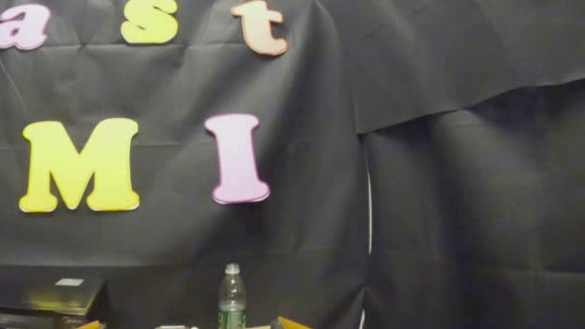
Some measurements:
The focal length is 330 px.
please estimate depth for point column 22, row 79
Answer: Roughly 71.1cm from the viewpoint.
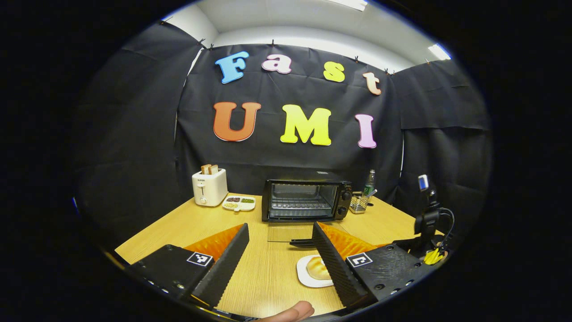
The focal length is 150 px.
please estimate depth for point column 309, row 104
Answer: Roughly 87.8cm from the viewpoint.
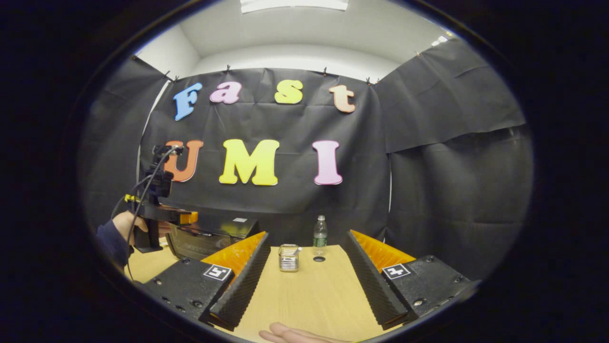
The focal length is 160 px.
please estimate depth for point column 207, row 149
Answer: Roughly 80.2cm from the viewpoint.
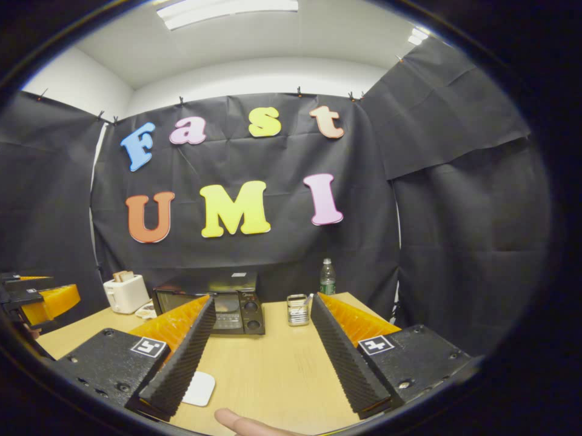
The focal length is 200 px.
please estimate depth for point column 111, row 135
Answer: Roughly 69.5cm from the viewpoint.
